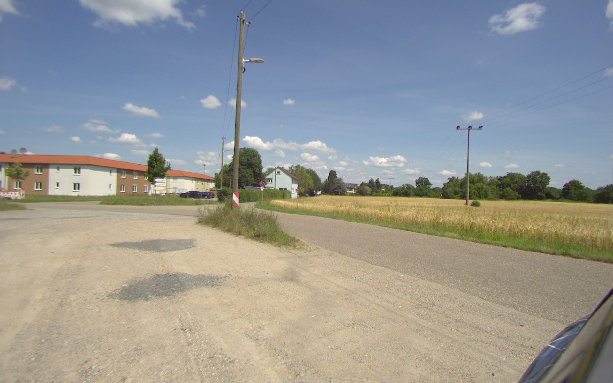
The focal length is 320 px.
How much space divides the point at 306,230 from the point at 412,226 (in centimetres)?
444

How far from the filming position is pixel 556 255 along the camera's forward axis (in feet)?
23.9

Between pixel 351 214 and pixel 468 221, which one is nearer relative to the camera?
pixel 468 221

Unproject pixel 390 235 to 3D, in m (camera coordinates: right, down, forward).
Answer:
(2.77, 1.42, 9.92)

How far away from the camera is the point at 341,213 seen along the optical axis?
19.6m

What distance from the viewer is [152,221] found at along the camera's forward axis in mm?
14639

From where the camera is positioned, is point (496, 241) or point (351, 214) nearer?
point (496, 241)

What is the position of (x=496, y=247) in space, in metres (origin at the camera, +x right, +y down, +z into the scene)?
(5.02, 1.49, 8.19)

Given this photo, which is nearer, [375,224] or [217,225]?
[217,225]

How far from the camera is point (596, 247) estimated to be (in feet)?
25.8

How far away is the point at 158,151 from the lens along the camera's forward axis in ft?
127

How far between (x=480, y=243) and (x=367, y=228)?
12.2ft

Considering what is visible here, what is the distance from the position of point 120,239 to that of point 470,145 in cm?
5332

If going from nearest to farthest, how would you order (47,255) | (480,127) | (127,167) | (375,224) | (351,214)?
(47,255) → (375,224) → (351,214) → (480,127) → (127,167)

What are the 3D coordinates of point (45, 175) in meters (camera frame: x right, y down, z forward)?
(-45.71, -2.18, 56.45)

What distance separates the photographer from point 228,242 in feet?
28.8

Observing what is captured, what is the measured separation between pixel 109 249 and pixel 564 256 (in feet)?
34.3

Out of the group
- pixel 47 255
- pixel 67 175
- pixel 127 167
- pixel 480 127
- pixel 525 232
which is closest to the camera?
pixel 47 255

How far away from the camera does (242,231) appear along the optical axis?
32.7 ft

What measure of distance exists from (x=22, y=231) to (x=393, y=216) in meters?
14.5

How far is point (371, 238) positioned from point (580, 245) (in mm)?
5174

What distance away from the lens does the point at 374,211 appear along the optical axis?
16800mm

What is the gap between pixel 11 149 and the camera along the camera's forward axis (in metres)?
58.8
